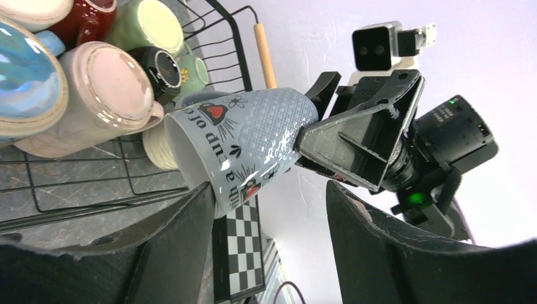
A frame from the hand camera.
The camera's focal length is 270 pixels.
- the pale green mug at (146, 26) from gripper fingertips (cm): 30.7
- approach-axis distance from the gripper tips to the cream mug at (113, 110) (cm): 9.8
- axial distance tip to the dark red mug at (84, 26) (cm): 20.6
- the cream mug at (113, 110) offset from gripper (L/R) (cm; count right as positive): -13.6
- the black mug at (157, 63) depth along approach from fingertips (cm): 20.1
- the black mug at (157, 63) horizontal side vs hand: left
